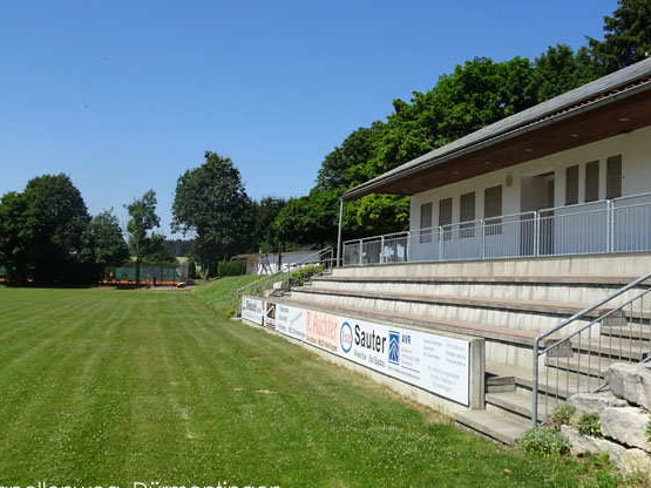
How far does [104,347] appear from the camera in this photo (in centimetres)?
1693

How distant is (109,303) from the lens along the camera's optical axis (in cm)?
3955

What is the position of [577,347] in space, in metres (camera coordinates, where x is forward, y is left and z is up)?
(8.15, -3.31, -1.37)

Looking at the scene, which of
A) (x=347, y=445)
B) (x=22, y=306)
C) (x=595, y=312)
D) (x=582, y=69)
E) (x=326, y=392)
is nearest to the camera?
(x=347, y=445)

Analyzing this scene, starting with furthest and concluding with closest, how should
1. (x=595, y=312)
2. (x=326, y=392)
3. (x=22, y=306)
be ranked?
(x=22, y=306) > (x=326, y=392) > (x=595, y=312)

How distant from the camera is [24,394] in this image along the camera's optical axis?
407 inches

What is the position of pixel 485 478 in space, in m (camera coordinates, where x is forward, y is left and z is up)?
(5.83, -1.48, -2.17)

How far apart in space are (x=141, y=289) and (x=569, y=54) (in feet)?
161

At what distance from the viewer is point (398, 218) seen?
35.7 metres

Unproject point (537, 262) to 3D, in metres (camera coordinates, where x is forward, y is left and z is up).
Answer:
(12.67, -4.31, -0.37)

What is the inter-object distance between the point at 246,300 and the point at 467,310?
53.9 ft

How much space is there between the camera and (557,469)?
19.2 ft

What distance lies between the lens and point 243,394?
34.1ft

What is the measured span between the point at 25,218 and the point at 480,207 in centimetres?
6416

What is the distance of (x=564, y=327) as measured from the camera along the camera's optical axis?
30.0 feet

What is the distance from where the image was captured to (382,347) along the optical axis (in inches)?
442

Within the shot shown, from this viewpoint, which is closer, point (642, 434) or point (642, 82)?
point (642, 434)

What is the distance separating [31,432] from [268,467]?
326 cm

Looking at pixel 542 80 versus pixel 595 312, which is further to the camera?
pixel 542 80

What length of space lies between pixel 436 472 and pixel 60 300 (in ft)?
130

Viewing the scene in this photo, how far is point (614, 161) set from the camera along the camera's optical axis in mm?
14266

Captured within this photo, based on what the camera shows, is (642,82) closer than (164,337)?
Yes

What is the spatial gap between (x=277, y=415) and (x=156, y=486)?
2.92 meters
